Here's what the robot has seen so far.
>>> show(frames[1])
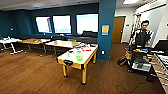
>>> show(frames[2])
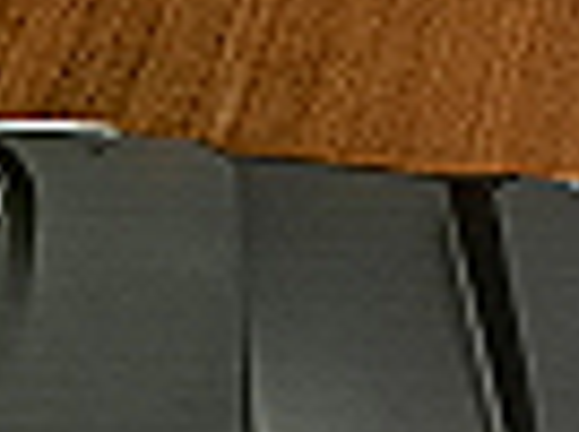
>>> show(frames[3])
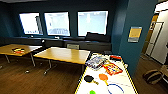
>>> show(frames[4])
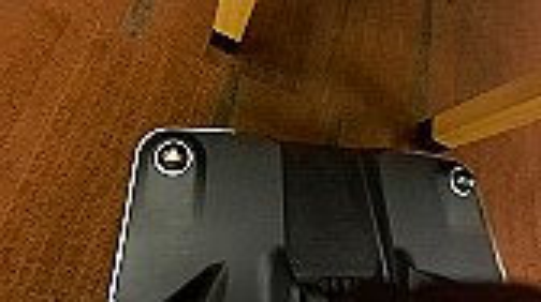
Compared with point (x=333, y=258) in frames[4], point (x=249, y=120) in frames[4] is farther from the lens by 34 centimetres.
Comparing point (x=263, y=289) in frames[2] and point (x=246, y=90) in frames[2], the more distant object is point (x=246, y=90) in frames[2].
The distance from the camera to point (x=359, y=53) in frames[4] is 99 centimetres.
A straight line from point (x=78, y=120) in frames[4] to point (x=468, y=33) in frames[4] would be 141 centimetres long.
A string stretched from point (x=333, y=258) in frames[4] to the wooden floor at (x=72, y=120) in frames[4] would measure 65 centimetres.
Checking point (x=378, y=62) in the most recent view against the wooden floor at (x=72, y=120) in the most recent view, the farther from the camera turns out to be point (x=378, y=62) in the most recent view.
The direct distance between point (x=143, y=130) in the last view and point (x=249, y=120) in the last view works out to 27 centimetres.
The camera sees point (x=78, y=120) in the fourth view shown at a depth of 68 centimetres.
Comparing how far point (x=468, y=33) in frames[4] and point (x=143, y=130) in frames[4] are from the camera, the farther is point (x=468, y=33) in frames[4].
